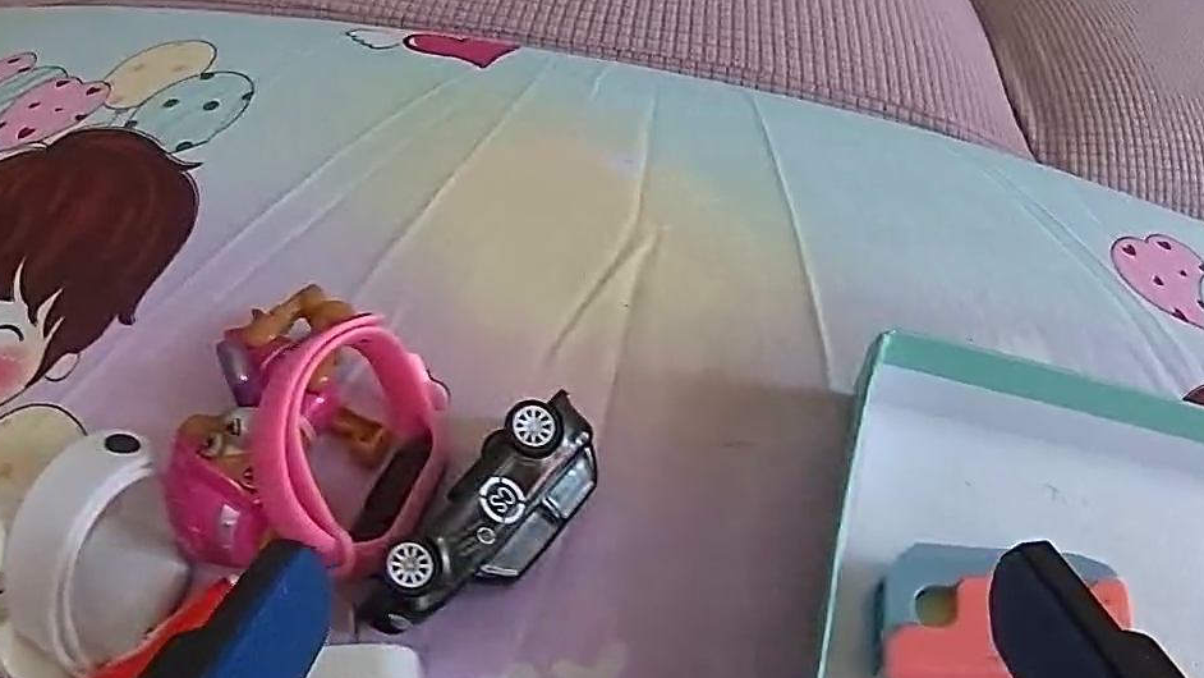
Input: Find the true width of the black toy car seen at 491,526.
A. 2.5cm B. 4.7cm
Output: A.
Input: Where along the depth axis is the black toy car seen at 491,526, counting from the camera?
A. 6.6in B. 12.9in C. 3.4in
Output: A.
